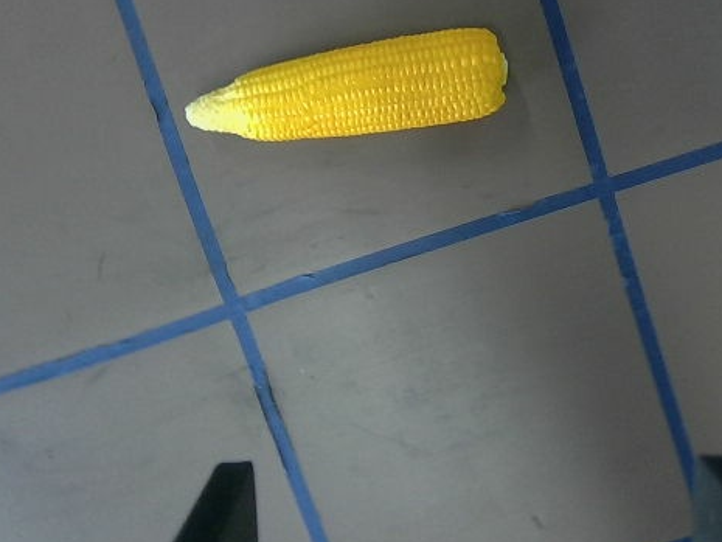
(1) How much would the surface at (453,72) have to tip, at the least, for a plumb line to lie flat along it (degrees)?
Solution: 87
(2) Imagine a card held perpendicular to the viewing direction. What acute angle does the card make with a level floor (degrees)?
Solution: 12
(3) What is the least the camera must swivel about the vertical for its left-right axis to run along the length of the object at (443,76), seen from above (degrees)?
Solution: 8
